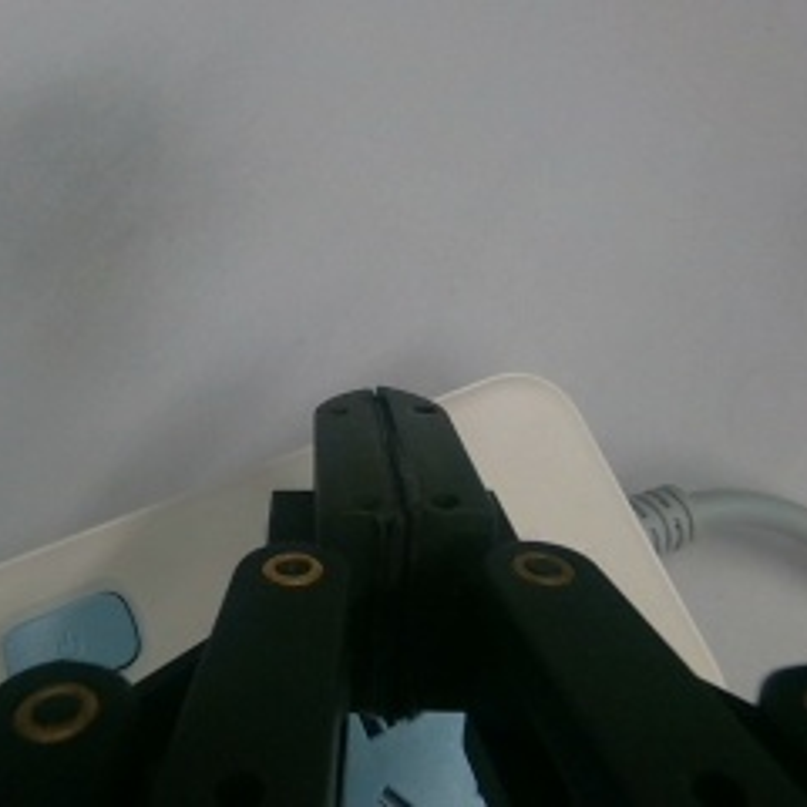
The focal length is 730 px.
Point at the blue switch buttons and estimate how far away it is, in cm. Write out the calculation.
Pixel: (72, 633)
Opposite edges: (4, 633), (138, 629)
Apparent size = sqrt((138 - 4)^2 + (633 - 629)^2) = 134 px
Physical size ≈ 1.9 cm
Distance = focal length * physical size / apparent size = 730 * 1.9 / 134 = 10.4 cm
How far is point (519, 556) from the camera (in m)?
0.07
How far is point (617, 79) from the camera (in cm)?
19.4
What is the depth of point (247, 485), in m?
0.12
